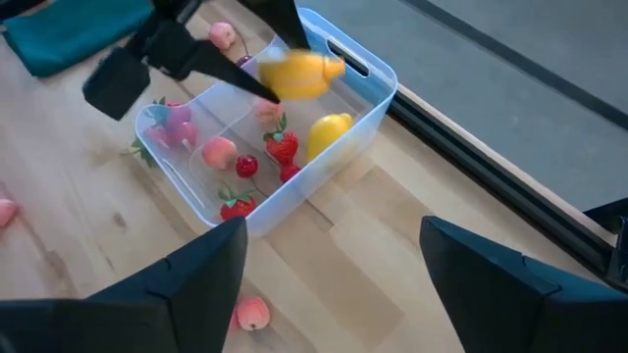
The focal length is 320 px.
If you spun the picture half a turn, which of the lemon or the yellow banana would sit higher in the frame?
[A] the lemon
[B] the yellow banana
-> [A] the lemon
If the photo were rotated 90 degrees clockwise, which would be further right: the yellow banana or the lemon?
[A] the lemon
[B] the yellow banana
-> [B] the yellow banana
